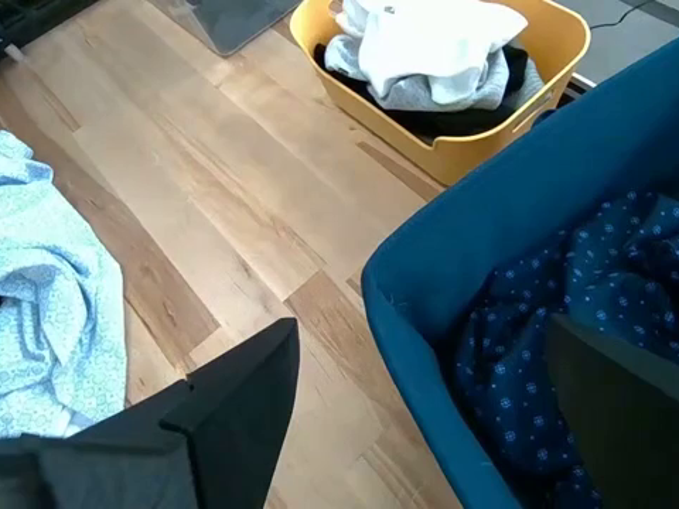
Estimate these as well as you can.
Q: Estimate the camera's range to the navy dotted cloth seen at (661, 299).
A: 19.9cm.
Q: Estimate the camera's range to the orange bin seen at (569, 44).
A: 31.5cm.
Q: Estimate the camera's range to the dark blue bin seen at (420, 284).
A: 22.8cm.
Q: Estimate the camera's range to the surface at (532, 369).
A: 21.1cm.
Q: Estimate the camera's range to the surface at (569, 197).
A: 25.4cm.
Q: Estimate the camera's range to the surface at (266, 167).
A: 41.5cm.
